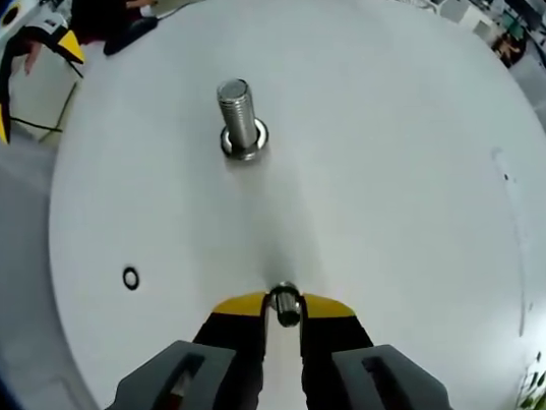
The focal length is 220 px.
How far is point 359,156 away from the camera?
0.167 meters

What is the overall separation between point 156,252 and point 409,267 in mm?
201

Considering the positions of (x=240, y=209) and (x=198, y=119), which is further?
(x=198, y=119)

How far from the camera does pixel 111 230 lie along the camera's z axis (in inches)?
6.03

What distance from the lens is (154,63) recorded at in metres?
0.207

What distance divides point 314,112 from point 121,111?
21.5cm

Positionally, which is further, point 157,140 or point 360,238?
point 157,140

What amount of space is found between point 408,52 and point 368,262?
31.0cm

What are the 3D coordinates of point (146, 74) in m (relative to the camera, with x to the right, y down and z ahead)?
(-0.160, -0.164, 0.202)

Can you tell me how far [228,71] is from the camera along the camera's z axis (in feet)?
0.639

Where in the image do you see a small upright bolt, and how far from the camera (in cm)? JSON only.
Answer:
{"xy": [285, 302], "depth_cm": 11.5}

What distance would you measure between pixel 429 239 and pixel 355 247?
0.074 meters

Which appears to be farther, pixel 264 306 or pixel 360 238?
pixel 360 238

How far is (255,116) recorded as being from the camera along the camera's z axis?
178 millimetres

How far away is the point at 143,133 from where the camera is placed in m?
0.177

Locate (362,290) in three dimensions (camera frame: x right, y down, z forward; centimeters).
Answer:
(6.5, 6.3, 14.0)

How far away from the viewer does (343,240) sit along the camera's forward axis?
150mm

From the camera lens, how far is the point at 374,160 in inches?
6.54
